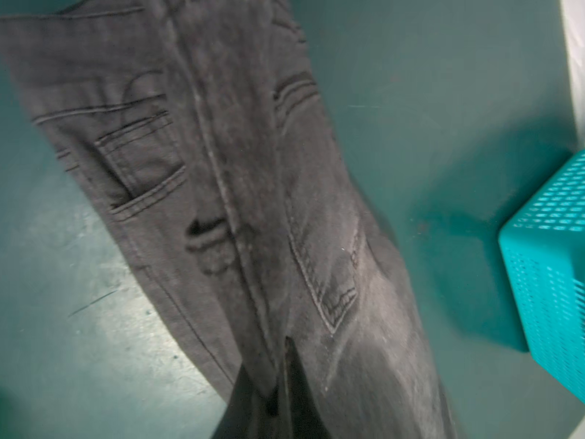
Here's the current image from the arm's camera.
The range from the camera to point (330,110) is 0.223 m.
The picture puts point (81,131) at a depth of 0.158 m.
The distance of point (421,197) from point (81,131) is about 0.315 m.
For point (52,373) versus point (421,197), closer to the camera is point (52,373).
